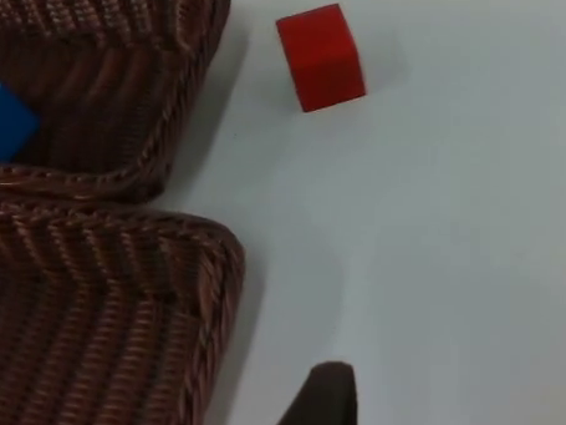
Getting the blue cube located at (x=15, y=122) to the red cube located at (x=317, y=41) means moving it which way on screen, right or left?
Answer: right
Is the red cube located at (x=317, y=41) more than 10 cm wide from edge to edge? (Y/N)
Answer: N
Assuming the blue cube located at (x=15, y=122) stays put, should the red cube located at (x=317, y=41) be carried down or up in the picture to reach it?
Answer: down
